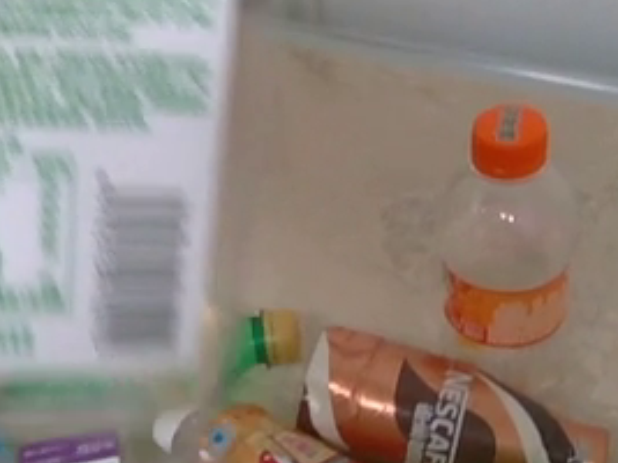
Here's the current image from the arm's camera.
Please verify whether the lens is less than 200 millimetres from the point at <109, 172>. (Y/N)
Y
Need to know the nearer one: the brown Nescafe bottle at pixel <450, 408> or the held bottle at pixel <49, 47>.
the held bottle
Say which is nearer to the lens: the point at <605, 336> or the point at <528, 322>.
the point at <528, 322>
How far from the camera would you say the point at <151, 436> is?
462 millimetres
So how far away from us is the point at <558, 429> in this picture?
428 millimetres
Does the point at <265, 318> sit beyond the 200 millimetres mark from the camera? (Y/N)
Y
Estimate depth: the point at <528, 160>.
394 millimetres
